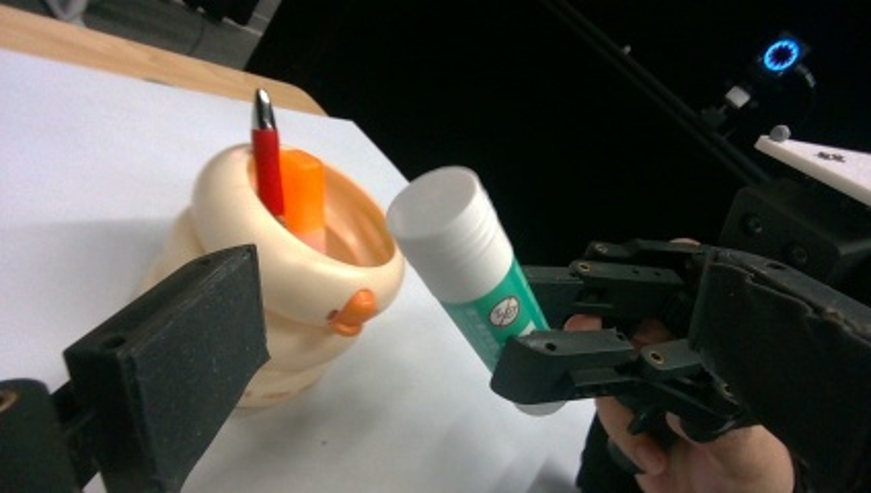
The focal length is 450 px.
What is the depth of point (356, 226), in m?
0.25
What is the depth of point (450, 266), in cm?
10.9
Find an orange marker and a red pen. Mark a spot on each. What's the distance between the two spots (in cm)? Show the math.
Orange marker: pixel (303, 175), depth ≈ 20.6 cm
Red pen: pixel (263, 132), depth ≈ 18.9 cm
Offset across the image ≈ 1.9 cm
Depth offset = 20.6 - 18.9 = 1.7 cm
Straight-line distance = √(offset across the image² + depth offset²) = √(1.9² + 1.7²) = 2.5 cm
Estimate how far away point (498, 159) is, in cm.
119.7
